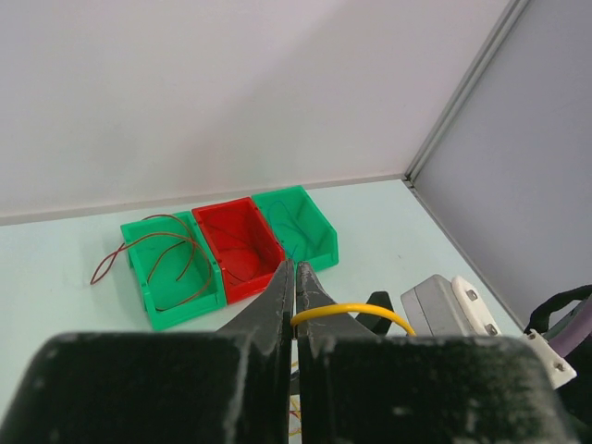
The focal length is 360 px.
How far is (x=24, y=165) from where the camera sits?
23.42 inches

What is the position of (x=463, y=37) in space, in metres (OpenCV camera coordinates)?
(0.352, -0.401, 0.766)

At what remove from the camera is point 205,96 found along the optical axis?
63.2cm

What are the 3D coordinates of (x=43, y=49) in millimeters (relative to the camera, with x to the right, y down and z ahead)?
(-345, -237, 484)

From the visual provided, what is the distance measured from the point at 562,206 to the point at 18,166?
1.02m

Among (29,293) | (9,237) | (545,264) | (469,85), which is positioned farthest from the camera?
(469,85)

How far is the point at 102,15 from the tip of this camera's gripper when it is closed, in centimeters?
51.8

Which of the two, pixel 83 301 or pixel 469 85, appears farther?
pixel 469 85

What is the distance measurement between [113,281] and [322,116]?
52.2 centimetres

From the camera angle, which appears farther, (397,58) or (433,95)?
(433,95)

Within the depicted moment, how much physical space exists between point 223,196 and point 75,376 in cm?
81.4

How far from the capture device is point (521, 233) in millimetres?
823

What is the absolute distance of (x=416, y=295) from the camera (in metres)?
0.19

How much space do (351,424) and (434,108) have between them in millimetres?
988

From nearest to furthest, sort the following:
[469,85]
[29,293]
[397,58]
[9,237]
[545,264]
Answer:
[29,293] → [9,237] → [397,58] → [545,264] → [469,85]

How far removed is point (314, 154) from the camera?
864mm

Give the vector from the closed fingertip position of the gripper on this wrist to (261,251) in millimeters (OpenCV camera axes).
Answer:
(-72, 34, 559)

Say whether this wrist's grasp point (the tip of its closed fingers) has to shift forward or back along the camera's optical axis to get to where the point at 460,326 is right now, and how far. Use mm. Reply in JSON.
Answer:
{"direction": "forward", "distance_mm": 19}

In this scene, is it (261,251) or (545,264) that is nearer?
(261,251)

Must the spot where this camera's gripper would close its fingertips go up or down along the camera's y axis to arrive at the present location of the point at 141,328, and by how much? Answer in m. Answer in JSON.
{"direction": "down", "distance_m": 0.148}

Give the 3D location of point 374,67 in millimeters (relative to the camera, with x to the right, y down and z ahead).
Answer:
(152, -319, 732)

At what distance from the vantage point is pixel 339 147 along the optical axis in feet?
2.88

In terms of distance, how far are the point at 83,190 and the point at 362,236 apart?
585mm

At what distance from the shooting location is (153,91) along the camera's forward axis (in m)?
0.59

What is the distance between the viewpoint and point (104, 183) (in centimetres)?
68.6

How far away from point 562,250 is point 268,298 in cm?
85.8

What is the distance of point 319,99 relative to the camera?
73.9 cm
